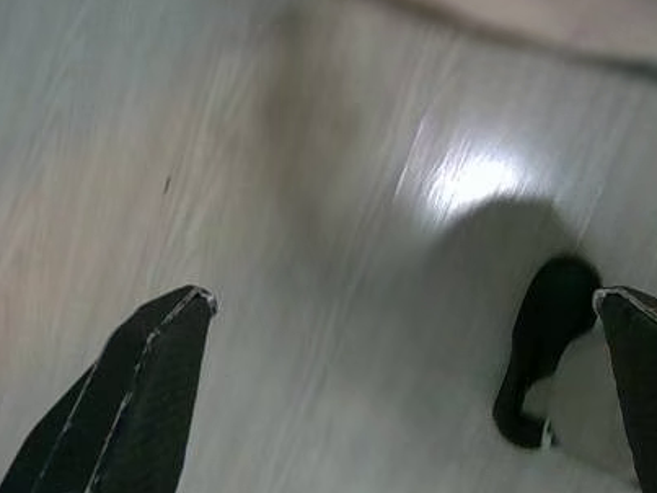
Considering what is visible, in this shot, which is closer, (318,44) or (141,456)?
(141,456)

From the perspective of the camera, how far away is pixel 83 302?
73.4 centimetres

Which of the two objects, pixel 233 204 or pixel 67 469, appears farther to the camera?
pixel 233 204

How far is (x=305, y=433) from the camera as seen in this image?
27.99 inches

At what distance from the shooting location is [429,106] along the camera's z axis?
0.64m

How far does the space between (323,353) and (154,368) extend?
616mm

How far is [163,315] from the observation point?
0.10 meters

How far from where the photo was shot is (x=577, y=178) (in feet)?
2.06

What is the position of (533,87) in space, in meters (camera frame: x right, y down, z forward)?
(0.198, -0.153, 0.624)

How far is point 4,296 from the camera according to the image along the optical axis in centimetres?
75.0

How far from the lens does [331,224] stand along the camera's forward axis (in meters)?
0.68

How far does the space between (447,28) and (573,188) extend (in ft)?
0.65

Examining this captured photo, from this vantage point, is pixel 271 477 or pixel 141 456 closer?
pixel 141 456

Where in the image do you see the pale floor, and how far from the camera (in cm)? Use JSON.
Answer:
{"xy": [79, 110], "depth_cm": 71.6}

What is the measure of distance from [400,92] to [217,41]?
0.20 meters

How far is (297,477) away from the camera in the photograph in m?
0.72

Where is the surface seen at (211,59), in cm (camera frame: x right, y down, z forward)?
(-12.0, -19.3, 68.1)

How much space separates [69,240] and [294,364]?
10.90 inches
